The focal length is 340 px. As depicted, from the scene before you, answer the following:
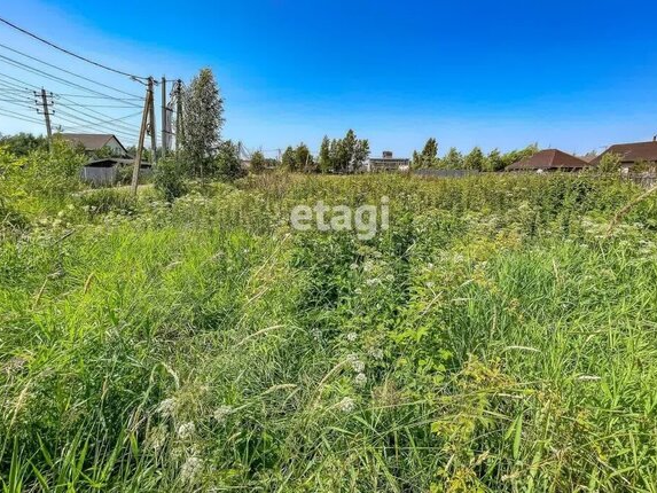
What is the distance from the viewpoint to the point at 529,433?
45.6 inches

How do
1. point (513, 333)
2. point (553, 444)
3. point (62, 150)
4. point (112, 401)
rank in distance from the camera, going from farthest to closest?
1. point (62, 150)
2. point (513, 333)
3. point (112, 401)
4. point (553, 444)

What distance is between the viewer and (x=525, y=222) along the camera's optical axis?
468 cm

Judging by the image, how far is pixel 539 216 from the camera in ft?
17.2

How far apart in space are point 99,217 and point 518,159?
37347 mm

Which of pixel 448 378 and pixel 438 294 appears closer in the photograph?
pixel 448 378

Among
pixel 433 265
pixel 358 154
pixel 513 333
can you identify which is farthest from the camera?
pixel 358 154

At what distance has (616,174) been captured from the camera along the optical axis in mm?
6650

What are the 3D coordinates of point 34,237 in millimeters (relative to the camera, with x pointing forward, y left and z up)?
(3266, 2751, 81)

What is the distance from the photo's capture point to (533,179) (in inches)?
339

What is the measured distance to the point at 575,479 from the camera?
3.47 ft

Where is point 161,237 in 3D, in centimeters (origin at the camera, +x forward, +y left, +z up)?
(380, 185, 10)

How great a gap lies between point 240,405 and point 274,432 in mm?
202

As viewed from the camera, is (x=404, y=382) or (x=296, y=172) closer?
(x=404, y=382)

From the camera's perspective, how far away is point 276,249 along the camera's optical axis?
3166 millimetres

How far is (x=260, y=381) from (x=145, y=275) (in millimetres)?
1461

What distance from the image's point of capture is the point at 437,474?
1.07 metres

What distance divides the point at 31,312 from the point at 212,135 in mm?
21186

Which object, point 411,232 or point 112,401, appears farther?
point 411,232

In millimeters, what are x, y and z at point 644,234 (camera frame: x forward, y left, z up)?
(3295, -3210, 122)

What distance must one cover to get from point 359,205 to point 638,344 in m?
4.92

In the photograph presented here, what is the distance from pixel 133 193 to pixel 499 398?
9559 mm

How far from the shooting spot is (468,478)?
39.2 inches
